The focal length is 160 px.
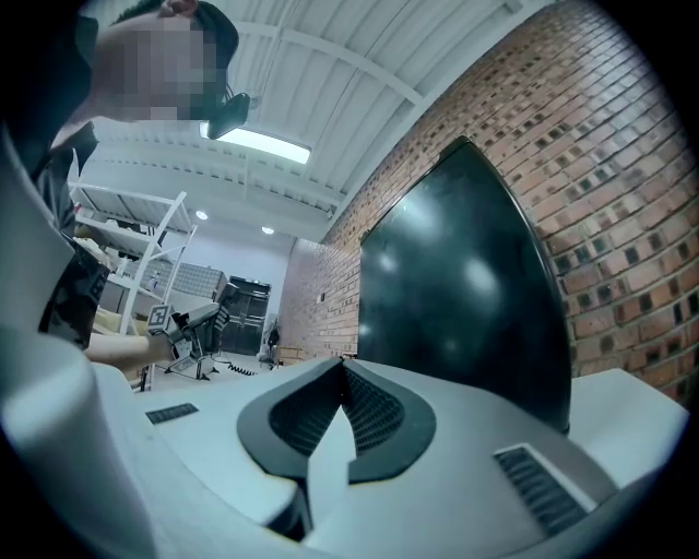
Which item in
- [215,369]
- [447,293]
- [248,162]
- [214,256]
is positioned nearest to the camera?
[447,293]

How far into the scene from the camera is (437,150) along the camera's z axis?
30.64 inches

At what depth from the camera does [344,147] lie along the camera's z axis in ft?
5.41

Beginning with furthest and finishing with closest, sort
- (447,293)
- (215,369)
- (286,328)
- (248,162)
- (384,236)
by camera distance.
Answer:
1. (286,328)
2. (215,369)
3. (248,162)
4. (384,236)
5. (447,293)

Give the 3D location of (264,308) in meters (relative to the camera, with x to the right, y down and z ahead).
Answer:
(-3.022, 1.161, 5.684)

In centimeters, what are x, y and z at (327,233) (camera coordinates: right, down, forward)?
(-30.0, -66.9, 245.6)

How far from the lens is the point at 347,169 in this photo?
1925mm

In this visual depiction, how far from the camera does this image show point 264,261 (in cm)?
498.5

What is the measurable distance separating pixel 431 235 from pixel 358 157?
6.701ft

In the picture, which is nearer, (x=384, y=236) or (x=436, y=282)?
(x=436, y=282)

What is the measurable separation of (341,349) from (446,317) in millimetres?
1200

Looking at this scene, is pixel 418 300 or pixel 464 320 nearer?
pixel 464 320

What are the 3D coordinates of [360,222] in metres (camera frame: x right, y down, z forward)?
(0.131, -0.511, 1.491)

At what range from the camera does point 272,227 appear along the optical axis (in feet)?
8.08

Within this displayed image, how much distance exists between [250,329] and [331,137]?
6084mm

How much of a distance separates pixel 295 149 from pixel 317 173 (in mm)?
690

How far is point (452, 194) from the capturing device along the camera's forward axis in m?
0.23

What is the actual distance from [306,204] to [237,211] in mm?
1061

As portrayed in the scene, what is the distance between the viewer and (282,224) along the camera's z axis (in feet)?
7.85

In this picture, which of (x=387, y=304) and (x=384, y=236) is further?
(x=384, y=236)

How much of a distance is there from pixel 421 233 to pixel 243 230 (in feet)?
19.27

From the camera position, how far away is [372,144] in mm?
1598

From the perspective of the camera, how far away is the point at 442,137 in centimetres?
74.1
